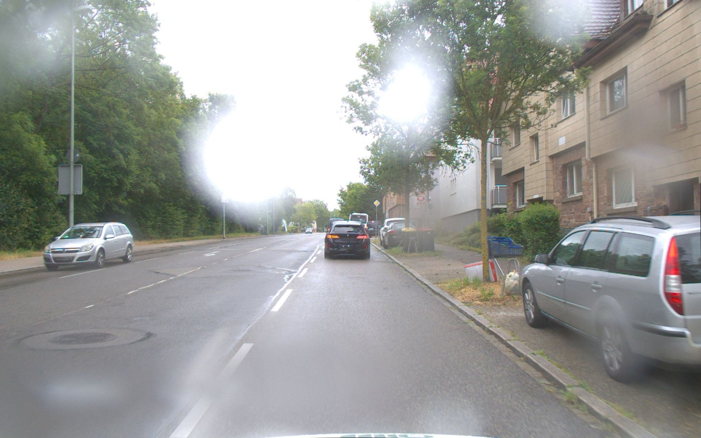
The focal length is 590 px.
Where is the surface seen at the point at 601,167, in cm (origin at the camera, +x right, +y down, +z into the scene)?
(780, -144, 1872)

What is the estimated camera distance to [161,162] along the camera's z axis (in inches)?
1782

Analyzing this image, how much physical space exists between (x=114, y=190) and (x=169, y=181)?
498 inches

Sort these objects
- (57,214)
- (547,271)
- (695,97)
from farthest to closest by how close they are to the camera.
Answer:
(57,214), (695,97), (547,271)

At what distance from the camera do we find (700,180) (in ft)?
44.9

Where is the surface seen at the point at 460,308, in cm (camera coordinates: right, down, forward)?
(187, 159, 1053)

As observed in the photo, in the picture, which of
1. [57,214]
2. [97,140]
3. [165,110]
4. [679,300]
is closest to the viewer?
[679,300]

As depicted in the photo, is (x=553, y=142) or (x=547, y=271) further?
(x=553, y=142)

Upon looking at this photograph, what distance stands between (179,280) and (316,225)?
898 cm

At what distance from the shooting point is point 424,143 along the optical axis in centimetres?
2943

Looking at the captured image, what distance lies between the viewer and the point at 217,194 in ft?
183

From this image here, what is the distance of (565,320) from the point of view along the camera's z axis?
724 centimetres

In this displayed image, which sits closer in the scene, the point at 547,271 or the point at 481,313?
the point at 547,271

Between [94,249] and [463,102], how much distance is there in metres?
13.6

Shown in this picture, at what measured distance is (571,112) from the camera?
21309mm

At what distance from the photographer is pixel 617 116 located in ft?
56.7

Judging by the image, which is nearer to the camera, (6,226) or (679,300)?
(679,300)

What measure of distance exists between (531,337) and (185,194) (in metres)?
45.8

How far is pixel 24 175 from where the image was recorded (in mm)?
28134

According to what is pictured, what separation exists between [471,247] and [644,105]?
14275mm

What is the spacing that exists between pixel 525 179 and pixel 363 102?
9.85m

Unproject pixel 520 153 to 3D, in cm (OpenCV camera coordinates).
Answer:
(735, -264, 2634)

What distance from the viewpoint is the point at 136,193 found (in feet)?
138
